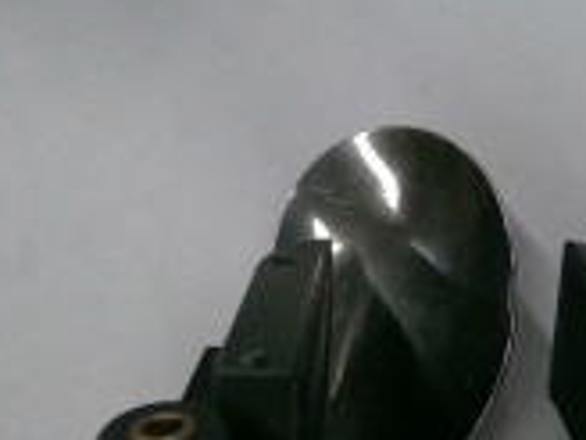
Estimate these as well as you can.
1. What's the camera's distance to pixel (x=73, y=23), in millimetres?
approx. 154 millimetres
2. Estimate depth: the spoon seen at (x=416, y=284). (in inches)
approx. 3.5 inches
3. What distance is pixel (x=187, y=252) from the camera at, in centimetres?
approx. 12.5 centimetres
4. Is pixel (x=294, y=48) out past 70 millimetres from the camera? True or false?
true
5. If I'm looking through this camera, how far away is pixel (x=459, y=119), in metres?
approx. 0.130 metres
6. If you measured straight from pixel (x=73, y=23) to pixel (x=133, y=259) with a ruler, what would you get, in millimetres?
approx. 55 millimetres
